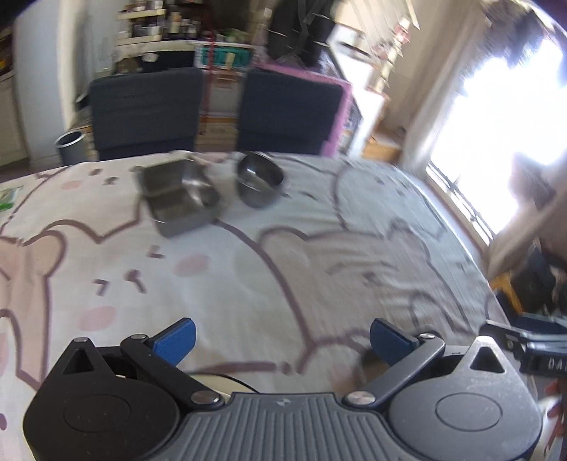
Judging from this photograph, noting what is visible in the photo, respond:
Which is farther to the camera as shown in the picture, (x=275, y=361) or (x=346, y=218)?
(x=346, y=218)

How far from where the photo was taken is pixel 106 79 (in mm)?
528

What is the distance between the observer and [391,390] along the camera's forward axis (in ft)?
0.203

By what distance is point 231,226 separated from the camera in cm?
38.8

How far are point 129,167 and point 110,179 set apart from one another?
0.162 feet

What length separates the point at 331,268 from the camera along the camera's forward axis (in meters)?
0.379

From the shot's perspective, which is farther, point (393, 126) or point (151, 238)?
point (393, 126)

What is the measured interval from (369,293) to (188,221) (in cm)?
27.0

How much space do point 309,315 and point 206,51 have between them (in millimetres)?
1854

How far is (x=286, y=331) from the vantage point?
0.991ft

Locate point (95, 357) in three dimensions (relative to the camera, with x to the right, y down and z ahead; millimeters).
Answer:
(-63, 33, 69)

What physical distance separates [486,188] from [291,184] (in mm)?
2517

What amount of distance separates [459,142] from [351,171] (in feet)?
8.427

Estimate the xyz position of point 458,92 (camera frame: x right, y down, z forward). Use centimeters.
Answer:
(177.3, -169.2, 183.1)

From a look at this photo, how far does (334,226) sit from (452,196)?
2565 mm

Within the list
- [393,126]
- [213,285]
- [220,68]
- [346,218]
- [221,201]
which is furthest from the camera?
[393,126]

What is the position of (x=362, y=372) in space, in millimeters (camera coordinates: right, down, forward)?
(95, 135, 286)

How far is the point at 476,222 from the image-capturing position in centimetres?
208.6

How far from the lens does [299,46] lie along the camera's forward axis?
54.33 inches

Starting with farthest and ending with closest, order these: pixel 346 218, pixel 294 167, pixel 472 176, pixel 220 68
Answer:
pixel 472 176
pixel 220 68
pixel 294 167
pixel 346 218

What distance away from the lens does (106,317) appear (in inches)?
9.96

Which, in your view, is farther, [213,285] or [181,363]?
[213,285]

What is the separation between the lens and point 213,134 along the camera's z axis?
1.863 metres
